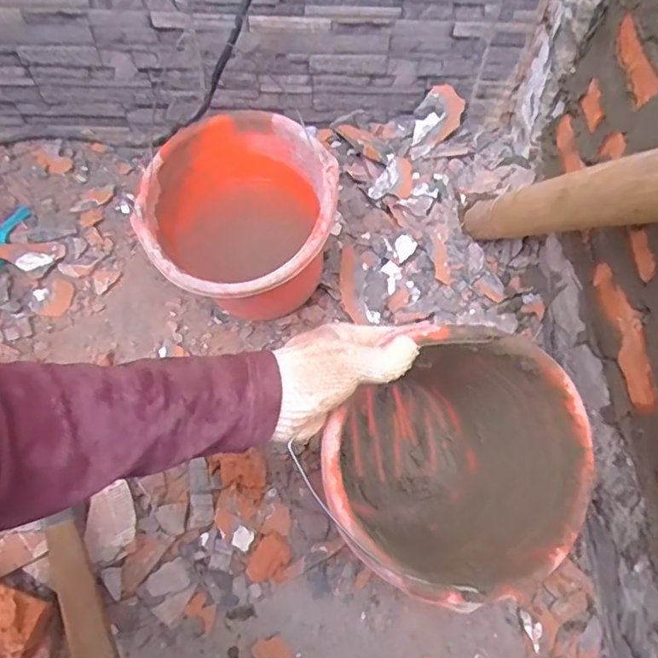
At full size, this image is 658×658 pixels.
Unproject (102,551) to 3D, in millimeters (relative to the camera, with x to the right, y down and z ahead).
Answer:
(-239, 236, 610)

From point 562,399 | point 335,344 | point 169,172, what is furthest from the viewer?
point 169,172

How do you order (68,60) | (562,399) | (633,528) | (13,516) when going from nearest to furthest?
(13,516) → (562,399) → (633,528) → (68,60)

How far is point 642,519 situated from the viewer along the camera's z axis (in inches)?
22.52

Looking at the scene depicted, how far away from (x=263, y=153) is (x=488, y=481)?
18.88 inches

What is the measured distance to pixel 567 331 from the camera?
0.73 meters

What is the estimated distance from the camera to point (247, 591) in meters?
0.61

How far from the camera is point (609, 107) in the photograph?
65.8 cm

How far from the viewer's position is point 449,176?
2.820 feet

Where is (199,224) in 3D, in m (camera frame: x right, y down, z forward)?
(-0.161, -0.130, 0.735)

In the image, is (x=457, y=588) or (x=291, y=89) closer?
(x=457, y=588)

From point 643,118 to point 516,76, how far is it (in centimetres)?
30.4

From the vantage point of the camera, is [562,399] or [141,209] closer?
[562,399]

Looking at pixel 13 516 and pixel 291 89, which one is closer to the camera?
pixel 13 516

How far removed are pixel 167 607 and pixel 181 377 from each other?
348 millimetres

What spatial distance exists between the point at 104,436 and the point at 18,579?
0.38 m

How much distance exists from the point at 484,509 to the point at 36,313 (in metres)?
0.61

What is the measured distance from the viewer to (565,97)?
0.77 meters

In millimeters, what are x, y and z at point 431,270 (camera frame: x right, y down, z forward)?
(144, -82, 817)

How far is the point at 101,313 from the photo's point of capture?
77.8cm

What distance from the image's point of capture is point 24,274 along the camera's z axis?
0.78 m

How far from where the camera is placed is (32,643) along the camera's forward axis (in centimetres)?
55.7

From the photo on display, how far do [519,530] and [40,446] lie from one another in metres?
0.42
